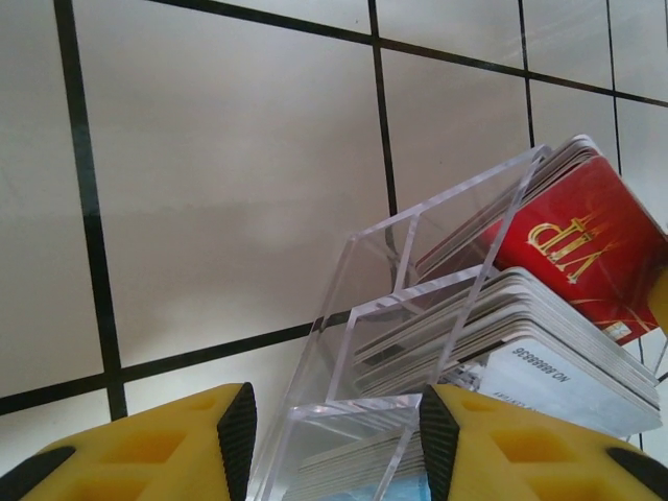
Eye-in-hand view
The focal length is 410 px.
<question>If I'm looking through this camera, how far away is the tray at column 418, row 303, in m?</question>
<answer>I'd estimate 0.115 m.</answer>
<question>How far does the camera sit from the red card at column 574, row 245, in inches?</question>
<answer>The camera is 4.2 in from the red card at column 574, row 245.</answer>
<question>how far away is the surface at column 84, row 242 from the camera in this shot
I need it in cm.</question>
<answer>Roughly 10.1 cm from the viewpoint.</answer>
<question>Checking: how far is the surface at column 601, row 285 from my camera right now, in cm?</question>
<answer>I'd say 11.5 cm.</answer>
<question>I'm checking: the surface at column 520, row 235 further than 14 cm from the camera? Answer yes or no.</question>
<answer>No</answer>
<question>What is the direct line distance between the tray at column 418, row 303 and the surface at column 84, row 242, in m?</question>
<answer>0.088 m</answer>
